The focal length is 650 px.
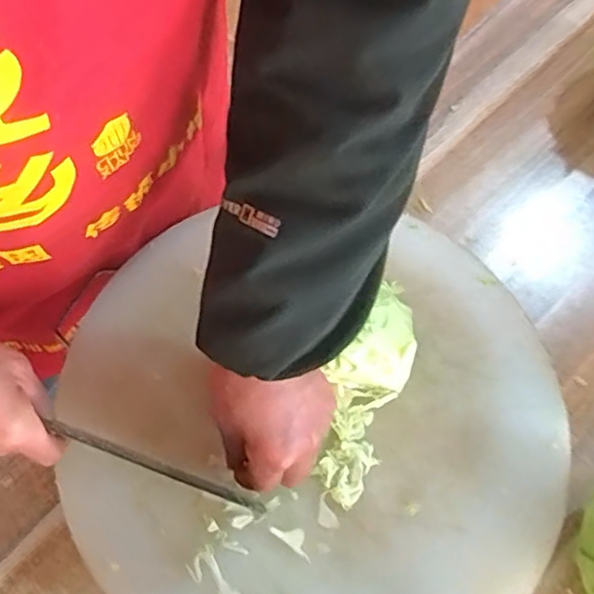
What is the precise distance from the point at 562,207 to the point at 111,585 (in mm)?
538

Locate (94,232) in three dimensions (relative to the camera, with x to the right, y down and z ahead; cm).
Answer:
(-13.7, -4.3, 42.9)

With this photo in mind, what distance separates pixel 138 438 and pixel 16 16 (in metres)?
0.368

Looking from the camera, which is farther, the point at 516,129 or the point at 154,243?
the point at 516,129

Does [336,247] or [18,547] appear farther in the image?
[18,547]

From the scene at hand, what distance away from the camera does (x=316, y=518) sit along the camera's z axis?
1.655 ft

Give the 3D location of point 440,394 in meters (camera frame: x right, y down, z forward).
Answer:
(0.119, 0.083, 0.565)

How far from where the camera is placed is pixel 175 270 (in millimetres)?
573

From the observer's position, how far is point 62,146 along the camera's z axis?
0.304 metres

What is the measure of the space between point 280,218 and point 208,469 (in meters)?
0.242

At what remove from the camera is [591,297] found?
0.647m

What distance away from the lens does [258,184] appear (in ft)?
1.189

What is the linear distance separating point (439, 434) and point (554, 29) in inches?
18.27

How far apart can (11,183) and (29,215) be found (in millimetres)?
43

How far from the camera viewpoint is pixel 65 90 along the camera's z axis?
0.269m

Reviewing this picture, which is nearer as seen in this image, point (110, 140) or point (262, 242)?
point (110, 140)

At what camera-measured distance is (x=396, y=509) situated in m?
0.526

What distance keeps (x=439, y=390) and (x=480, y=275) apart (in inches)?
4.47

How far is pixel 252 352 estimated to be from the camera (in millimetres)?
393

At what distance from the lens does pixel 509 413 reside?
0.558 m

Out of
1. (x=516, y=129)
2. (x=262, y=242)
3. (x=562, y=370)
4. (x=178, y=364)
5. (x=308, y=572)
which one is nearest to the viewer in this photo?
(x=262, y=242)

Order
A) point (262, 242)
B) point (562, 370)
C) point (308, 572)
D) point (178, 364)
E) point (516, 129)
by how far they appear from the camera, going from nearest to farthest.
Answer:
point (262, 242), point (308, 572), point (178, 364), point (562, 370), point (516, 129)

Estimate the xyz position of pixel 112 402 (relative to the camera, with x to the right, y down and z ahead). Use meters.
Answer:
(-0.155, 0.089, 0.529)
